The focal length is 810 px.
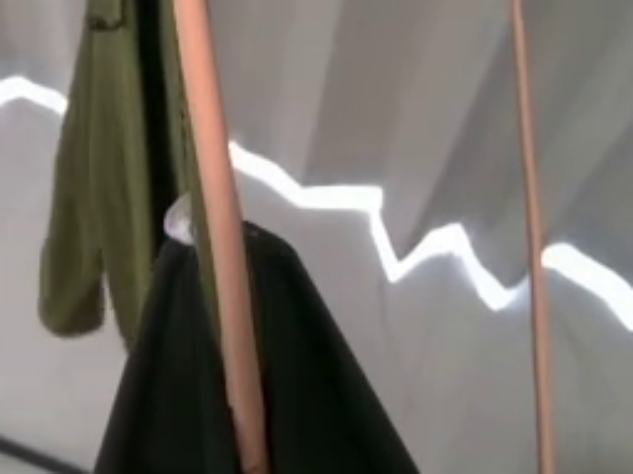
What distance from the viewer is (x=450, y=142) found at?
114.7 cm

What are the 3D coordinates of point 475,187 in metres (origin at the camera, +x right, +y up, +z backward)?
(0.220, 0.070, -1.222)

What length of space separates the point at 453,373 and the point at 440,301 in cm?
11.9

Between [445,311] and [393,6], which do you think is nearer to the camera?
[393,6]

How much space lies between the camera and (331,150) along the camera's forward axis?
1.279m

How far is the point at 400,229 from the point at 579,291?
292mm

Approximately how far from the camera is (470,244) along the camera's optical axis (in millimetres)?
1324

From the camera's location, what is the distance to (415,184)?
1.241m

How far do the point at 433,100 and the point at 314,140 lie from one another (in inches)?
8.46

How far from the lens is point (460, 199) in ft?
4.088

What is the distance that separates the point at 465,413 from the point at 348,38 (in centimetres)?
56.0

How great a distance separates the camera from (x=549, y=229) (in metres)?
1.245

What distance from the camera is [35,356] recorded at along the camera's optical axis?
3.769 feet

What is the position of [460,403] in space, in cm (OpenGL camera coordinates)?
(20.4, -24.4, -122.7)

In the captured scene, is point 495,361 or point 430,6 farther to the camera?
point 495,361

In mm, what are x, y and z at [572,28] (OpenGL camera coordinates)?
(278, 232, -977)

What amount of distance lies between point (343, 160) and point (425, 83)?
0.223 m

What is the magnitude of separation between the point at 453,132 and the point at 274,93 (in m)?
0.269

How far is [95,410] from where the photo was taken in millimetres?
1120

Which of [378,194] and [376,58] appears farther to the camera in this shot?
[378,194]

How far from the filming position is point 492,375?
1.258m
